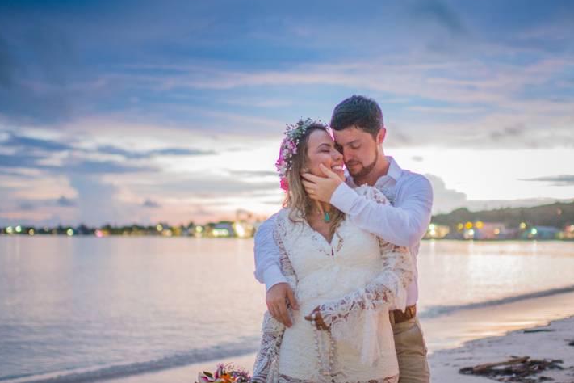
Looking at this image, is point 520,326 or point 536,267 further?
point 536,267

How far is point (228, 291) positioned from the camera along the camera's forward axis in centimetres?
3878

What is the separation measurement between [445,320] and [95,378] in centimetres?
1280

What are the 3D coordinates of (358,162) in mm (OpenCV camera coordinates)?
(458, -187, 3870)

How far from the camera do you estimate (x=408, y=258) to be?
3.39 m

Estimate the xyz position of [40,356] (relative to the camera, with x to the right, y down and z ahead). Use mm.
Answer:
(-7183, 4819, 18480)

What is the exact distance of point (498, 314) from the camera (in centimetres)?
2331

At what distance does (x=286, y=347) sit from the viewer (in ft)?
11.3

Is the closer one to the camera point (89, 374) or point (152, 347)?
point (89, 374)

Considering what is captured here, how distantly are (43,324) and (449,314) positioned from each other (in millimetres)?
16441

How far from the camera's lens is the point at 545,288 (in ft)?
114

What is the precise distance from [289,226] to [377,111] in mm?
936

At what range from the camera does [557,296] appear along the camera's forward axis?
2992 centimetres

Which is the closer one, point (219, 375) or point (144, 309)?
point (219, 375)

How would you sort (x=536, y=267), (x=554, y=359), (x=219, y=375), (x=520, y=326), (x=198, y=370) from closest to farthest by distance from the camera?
(x=219, y=375)
(x=554, y=359)
(x=198, y=370)
(x=520, y=326)
(x=536, y=267)

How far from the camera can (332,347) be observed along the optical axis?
333 cm

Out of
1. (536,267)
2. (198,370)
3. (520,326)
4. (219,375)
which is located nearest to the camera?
(219,375)

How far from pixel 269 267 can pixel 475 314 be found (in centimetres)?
2227

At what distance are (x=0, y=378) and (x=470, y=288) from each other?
94.5 ft

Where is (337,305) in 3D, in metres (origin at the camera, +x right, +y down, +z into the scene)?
(0.26, 0.60, 3.22)

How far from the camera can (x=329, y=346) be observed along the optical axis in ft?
10.9

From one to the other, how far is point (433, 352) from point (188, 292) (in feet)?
86.9

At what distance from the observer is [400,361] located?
382 cm
